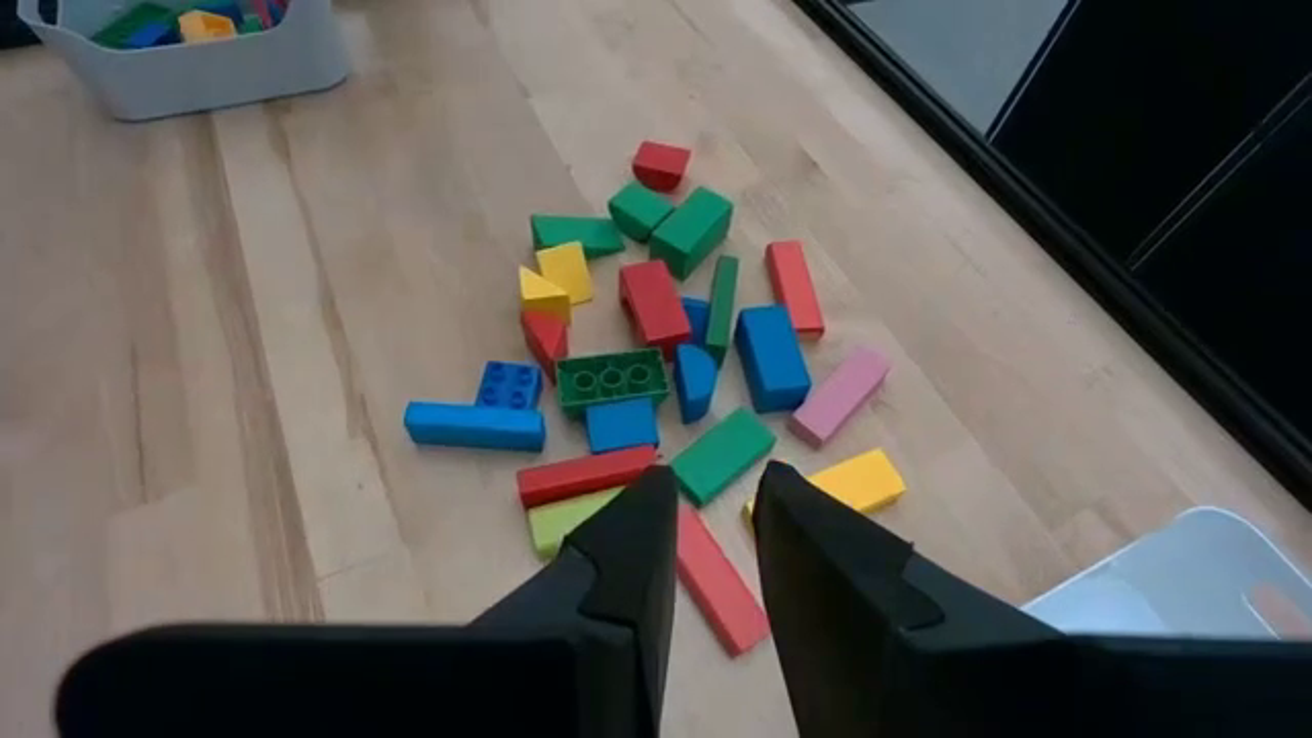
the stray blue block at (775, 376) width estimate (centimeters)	4
